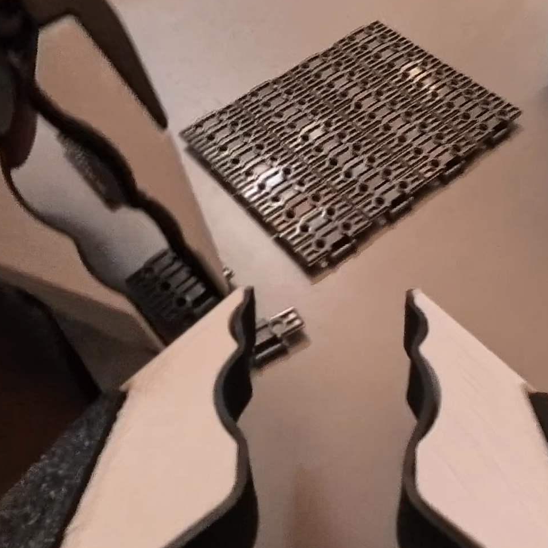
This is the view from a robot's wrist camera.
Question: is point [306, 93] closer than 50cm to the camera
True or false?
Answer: True.

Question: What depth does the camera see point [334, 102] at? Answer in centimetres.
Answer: Maybe 27.5cm.

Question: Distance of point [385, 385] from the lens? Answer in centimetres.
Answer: Approximately 18.1cm.

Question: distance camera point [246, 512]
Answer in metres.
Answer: Around 0.070m.

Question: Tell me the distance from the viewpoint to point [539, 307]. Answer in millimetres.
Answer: Estimated at 189mm.

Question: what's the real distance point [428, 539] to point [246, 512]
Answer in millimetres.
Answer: The distance is about 30mm.

